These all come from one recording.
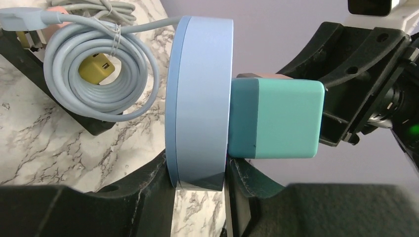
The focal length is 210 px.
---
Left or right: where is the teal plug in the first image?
Right
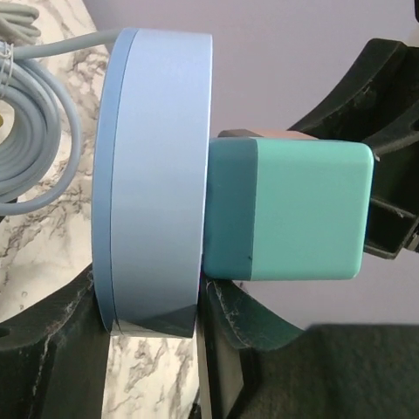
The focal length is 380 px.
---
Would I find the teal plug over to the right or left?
Right
